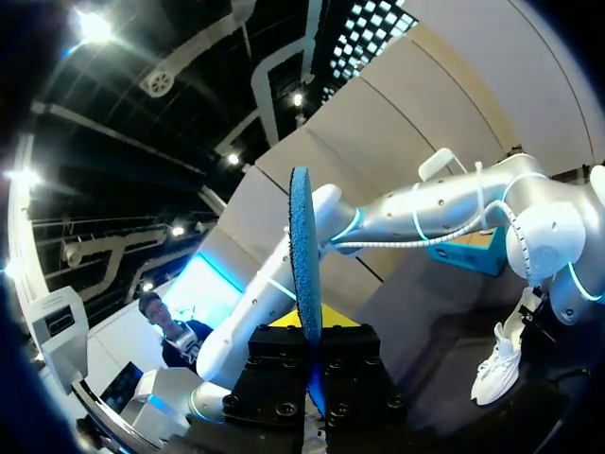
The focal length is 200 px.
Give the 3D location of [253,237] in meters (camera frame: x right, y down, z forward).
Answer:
(-0.603, 0.051, 1.887)

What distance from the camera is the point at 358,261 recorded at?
1.763 meters

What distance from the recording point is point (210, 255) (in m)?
1.874

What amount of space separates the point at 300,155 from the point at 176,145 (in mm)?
4286

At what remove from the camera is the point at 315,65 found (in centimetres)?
417.3

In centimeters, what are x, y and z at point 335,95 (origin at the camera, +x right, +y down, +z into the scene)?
(19.7, -138.4, 165.3)

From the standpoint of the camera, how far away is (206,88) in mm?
3030

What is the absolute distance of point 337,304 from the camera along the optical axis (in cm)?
203.3

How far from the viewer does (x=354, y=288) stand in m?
1.904

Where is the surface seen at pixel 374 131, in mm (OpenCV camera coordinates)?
(591, -1004, 1746)

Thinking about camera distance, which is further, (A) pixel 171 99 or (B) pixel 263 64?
(B) pixel 263 64

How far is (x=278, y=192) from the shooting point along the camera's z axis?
1.645m

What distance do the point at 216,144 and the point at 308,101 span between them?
301.1 centimetres

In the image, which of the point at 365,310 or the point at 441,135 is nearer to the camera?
the point at 365,310

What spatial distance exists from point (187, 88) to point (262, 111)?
2400 millimetres

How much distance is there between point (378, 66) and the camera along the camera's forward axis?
1.434m

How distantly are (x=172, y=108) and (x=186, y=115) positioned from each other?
0.518m

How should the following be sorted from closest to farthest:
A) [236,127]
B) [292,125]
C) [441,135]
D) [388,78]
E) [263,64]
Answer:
[388,78] < [441,135] < [263,64] < [236,127] < [292,125]

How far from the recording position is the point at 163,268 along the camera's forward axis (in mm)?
5242

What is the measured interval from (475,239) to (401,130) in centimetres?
153.8

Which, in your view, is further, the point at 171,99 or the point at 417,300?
the point at 171,99

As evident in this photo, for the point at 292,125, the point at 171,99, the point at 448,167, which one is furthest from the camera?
the point at 292,125

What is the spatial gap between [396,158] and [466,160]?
2.875 ft
